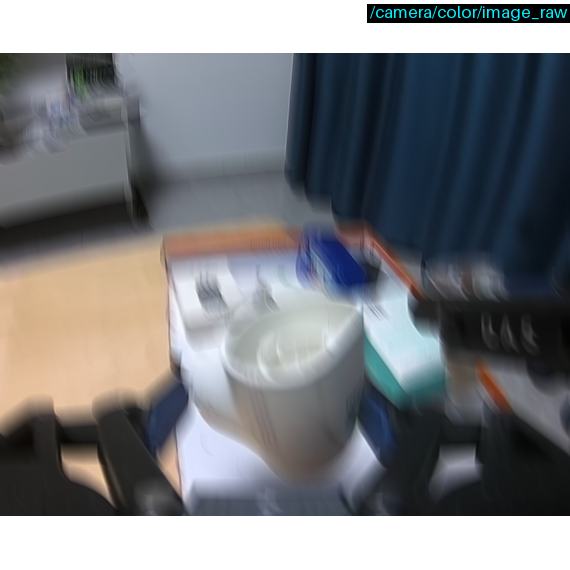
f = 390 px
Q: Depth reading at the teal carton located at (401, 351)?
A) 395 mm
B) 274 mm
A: B
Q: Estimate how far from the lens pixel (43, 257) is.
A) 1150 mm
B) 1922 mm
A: A
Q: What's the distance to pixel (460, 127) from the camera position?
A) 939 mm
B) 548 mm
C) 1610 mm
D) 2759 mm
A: A
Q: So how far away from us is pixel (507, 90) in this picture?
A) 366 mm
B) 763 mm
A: B
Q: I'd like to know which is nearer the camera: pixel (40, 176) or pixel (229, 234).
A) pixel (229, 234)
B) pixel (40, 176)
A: A
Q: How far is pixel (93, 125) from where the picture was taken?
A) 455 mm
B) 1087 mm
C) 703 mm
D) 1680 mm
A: B
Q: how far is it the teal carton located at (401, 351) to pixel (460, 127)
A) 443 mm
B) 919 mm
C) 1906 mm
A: B
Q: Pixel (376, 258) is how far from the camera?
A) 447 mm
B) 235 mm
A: A
